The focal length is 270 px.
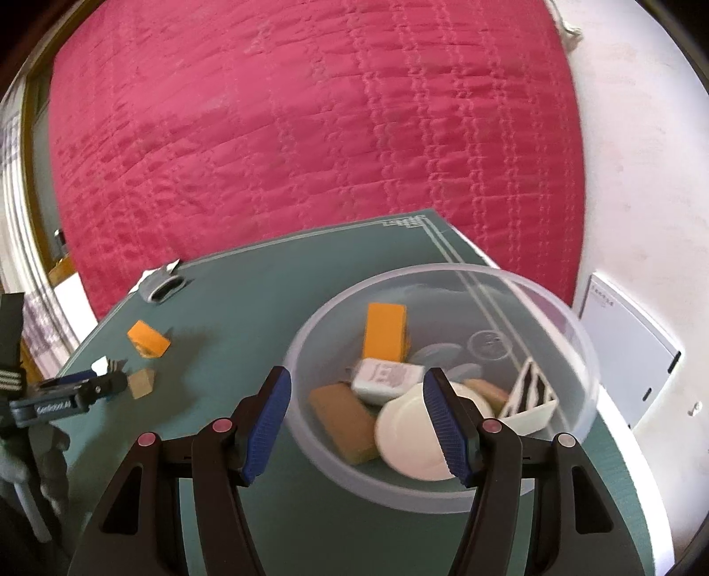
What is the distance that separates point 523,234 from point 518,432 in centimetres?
62.0

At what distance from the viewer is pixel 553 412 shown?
137mm

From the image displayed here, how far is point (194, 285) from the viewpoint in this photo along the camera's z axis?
0.458m

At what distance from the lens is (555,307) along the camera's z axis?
0.180 meters

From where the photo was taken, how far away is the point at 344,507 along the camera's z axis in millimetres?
123

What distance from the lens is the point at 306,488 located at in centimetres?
13.7

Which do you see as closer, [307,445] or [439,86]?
[307,445]

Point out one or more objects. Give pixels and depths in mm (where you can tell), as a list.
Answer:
- clear plastic bowl (442, 268)
- tan bar (344, 421): 154 mm
- orange box (385, 331): 209 mm
- white panel (628, 345)
- white charger (383, 376): 177 mm
- white round lid (411, 435): 135 mm

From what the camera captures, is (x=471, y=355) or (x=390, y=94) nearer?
(x=471, y=355)

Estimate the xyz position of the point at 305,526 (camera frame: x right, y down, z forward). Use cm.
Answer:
(-2.8, 12.8, 11.4)

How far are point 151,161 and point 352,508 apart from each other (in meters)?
0.793

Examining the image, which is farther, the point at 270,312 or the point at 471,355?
the point at 270,312

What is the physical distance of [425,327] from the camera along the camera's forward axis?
0.241 metres

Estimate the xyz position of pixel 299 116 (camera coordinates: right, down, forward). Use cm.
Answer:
(-11.6, -38.4, 47.2)

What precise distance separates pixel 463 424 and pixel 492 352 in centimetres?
14.6

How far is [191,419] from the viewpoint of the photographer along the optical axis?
0.192 m

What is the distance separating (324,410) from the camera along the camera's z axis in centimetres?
16.3

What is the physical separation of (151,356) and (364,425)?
30.1 cm
